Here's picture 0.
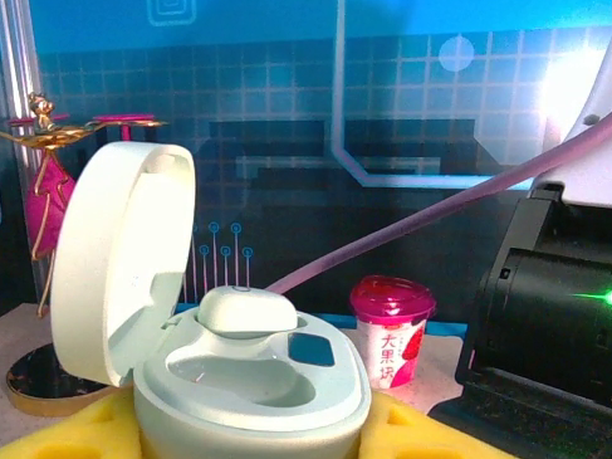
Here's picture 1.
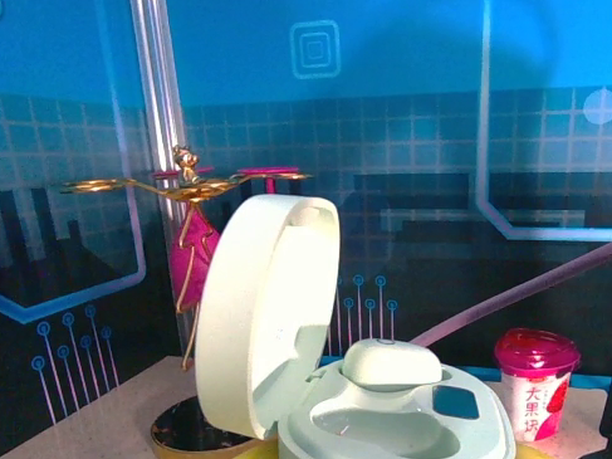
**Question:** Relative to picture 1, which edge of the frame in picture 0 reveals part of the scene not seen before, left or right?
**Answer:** Right

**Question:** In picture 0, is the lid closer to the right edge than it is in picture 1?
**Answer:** No

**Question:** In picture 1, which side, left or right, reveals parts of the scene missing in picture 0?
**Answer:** Left

